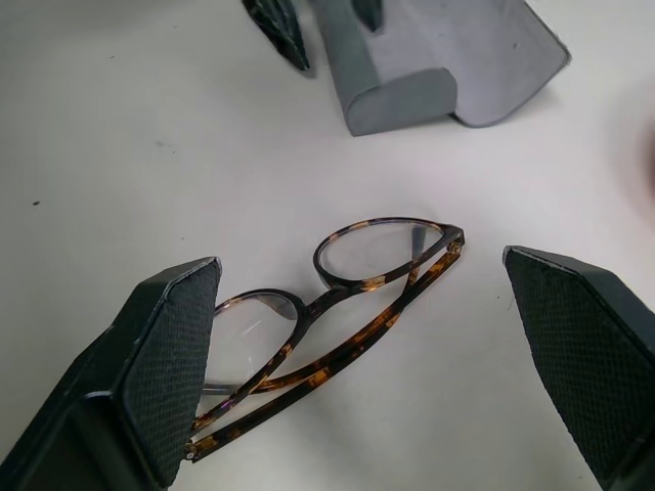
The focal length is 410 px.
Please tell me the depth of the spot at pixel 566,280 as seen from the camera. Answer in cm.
Approximately 7.6 cm.
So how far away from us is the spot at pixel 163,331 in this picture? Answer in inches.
Approximately 2.7 in.
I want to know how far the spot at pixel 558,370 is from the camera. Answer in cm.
Approximately 7.9 cm.
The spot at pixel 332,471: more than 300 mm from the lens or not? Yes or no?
No.
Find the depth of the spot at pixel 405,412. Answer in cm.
Approximately 13.4 cm.
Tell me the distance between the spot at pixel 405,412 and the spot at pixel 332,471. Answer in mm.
Approximately 30 mm.
